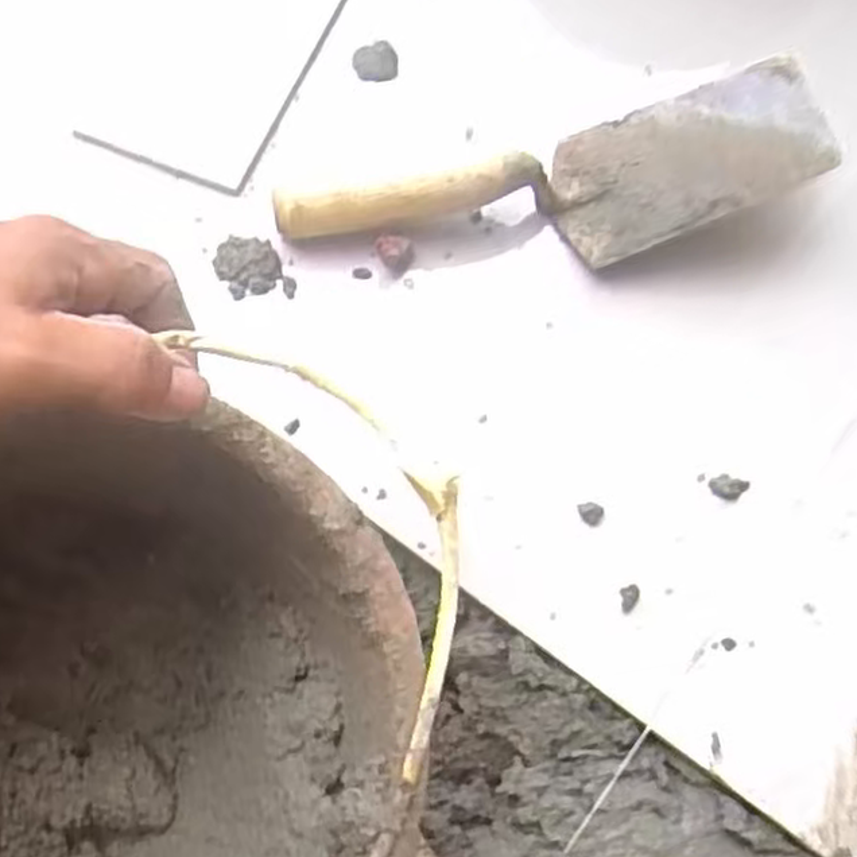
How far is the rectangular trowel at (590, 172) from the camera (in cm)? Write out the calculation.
Edges: (287, 240), (815, 101)
Actual span: about 28.9 cm
Span in pixels = sqrt((815 - 287)^2 + (240 - 101)^2) = 546 px
Focal length: about 970 px
Distance = focal length * actual span / span in pixels = 970 * 28.9 / 546 = 51.3 cm
